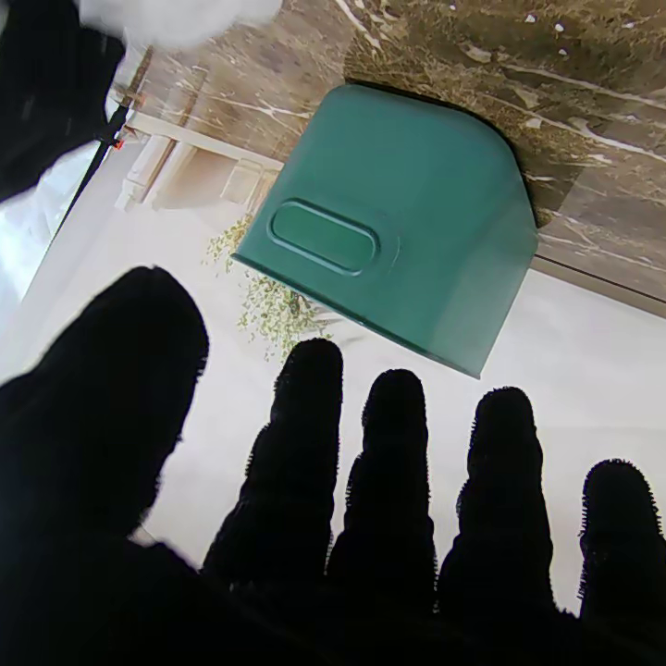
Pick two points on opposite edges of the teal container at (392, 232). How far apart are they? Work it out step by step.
Real span ≈ 14.3 cm
Edge pixels: (354, 320), (458, 111)
Span in pixels = sqrt((458 - 354)^2 + (320 - 111)^2) = 233 px
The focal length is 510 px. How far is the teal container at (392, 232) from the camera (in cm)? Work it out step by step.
Depth = focal length * real span / span in pixels = 510 * 14.3 / 233 = 31.3 cm
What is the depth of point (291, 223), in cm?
32.6
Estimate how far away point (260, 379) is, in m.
0.79
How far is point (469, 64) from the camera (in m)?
0.26
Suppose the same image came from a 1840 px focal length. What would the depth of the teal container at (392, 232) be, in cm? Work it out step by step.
Depth = focal length * real span / span in pixels = 1840 * 14.3 / 233 = 112.9 cm
